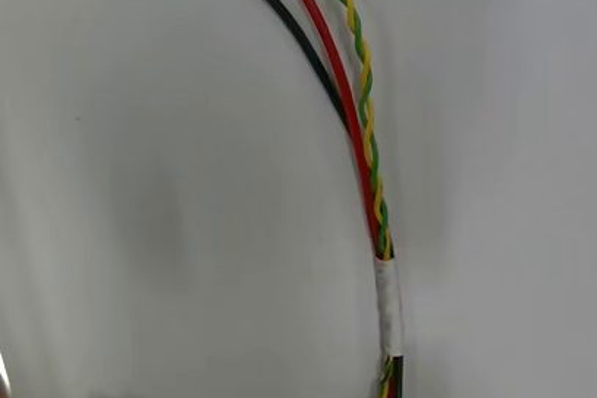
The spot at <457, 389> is 0.0 cm above the work surface.
